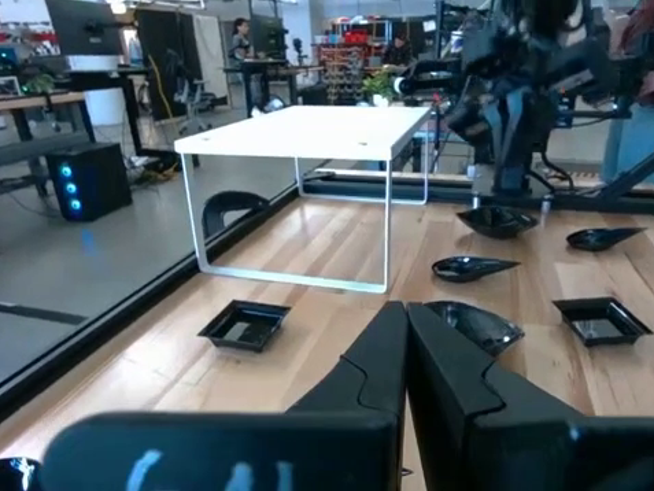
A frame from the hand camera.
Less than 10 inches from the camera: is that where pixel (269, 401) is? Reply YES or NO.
NO.
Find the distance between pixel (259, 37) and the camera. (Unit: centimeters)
417
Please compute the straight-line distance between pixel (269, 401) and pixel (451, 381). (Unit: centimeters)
29
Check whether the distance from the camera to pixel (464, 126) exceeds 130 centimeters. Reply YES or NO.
NO.
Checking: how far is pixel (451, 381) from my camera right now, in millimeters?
66
